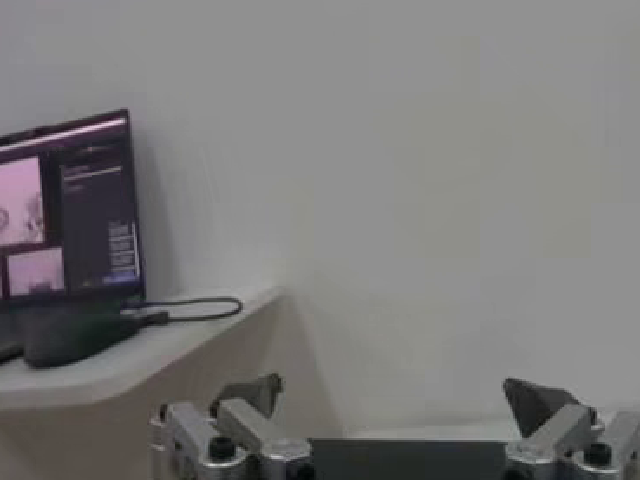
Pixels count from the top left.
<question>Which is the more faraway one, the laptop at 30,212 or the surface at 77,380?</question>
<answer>the laptop at 30,212</answer>
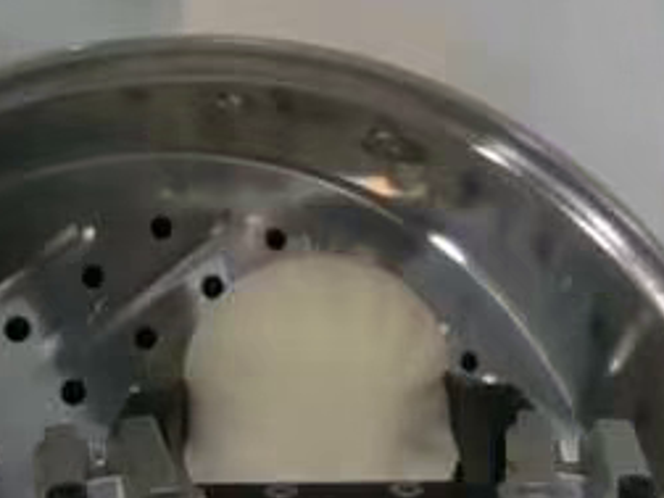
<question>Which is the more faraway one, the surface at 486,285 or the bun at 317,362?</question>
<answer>the surface at 486,285</answer>
